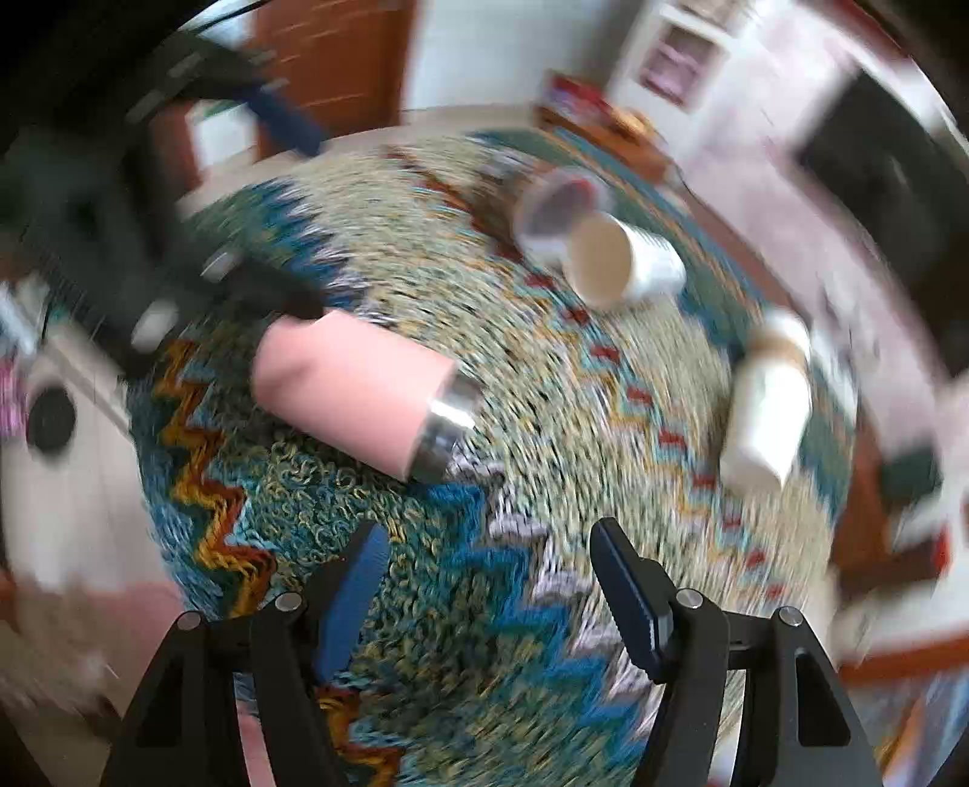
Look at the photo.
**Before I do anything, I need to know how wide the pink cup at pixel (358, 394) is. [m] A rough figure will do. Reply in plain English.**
A grasp on the pink cup at pixel (358, 394) requires a jaw opening of about 0.06 m.

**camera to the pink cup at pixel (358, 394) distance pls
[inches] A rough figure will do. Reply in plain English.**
The camera sees the pink cup at pixel (358, 394) at a depth of 6 in.

